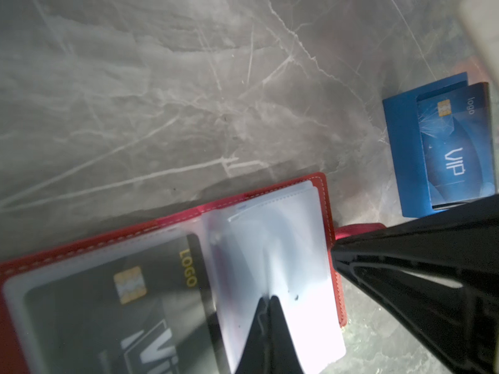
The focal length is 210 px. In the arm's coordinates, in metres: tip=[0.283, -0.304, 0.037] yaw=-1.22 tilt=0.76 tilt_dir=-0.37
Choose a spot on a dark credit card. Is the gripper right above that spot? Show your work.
Dark credit card: at (113, 308)
Going straight down, the gripper lands at: (257, 291)
Gap right in the image ≈ -0.061 m
Gap up in the image ≈ 0.007 m (as if seen from straight overhead; perspective puts the point's pixel below the landing spot)
Image right, in the arm's axes = (cos(yaw), sin(yaw)) = (cos(-1.22), sin(-1.22)) = (0.344, -0.939)
Image up, in the arm's axes = (-sin(yaw), cos(yaw)) = (0.939, 0.344)
Move = gap right × image right + gap up × image up = -0.061 × (0.344, -0.939) + 0.007 × (0.939, 0.344) = (-0.014, 0.060) m
Target = tip + move = (0.283, -0.304) + (-0.014, 0.060) = (0.269, -0.244) m
Length of the move = √((-0.014)² + 0.060²) = 0.062 m
Lined up (within 0.02 m)? 0.062 ≥ 0.02, so no
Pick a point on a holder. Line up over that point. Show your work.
Holder: at (258, 195)
Going straight down, the gripper lands at: (257, 291)
Gap right in the image ≈ 0.000 m
Gap up in the image ≈ 0.048 m
Image right, in the arm's axes = (cos(yaw), sin(yaw)) = (cos(-1.22), sin(-1.22)) = (0.344, -0.939)
Image up, in the arm's axes = (-sin(yaw), cos(yaw)) = (0.939, 0.344)
Move = gap right × image right + gap up × image up = 0.000 × (0.344, -0.939) + 0.048 × (0.939, 0.344) = (0.045, 0.017) m
Target = tip + move = (0.283, -0.304) + (0.045, 0.017) = (0.328, -0.287) m
Length of the move = √(0.045² + 0.017²) = 0.048 m
Lined up before moving (within 0.02 m)? 0.048 ≥ 0.02, so no
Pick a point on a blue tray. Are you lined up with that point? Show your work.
Blue tray: at (401, 146)
Going straight down, the gripper lands at: (257, 291)
Gap right in the image ≈ 0.135 m
Gap up in the image ≈ 0.090 m
Image right, in the arm's axes = (cos(yaw), sin(yaw)) = (cos(-1.22), sin(-1.22)) = (0.344, -0.939)
Image up, in the arm's axes = (-sin(yaw), cos(yaw)) = (0.939, 0.344)
Move = gap right × image right + gap up × image up = 0.135 × (0.344, -0.939) + 0.090 × (0.939, 0.344) = (0.131, -0.096) m
Target = tip + move = (0.283, -0.304) + (0.131, -0.096) = (0.414, -0.400) m
Length of the move = √(0.131² + (-0.096)²) = 0.162 m
Lined up (within 0.02 m)? 0.162 ≥ 0.02, so no
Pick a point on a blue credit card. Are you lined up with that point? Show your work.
Blue credit card: at (456, 146)
Going straight down, the gripper lands at: (257, 291)
Gap right in the image ≈ 0.160 m
Gap up in the image ≈ 0.087 m
Image right, in the arm's axes = (cos(yaw), sin(yaw)) = (cos(-1.22), sin(-1.22)) = (0.344, -0.939)
Image up, in the arm's axes = (-sin(yaw), cos(yaw)) = (0.939, 0.344)
Move = gap right × image right + gap up × image up = 0.160 × (0.344, -0.939) + 0.087 × (0.939, 0.344) = (0.137, -0.120) m
Target = tip + move = (0.283, -0.304) + (0.137, -0.120) = (0.420, -0.424) m
Length of the move = √(0.137² + (-0.120)²) = 0.182 m
Lined up (within 0.02 m)? 0.182 ≥ 0.02, so no
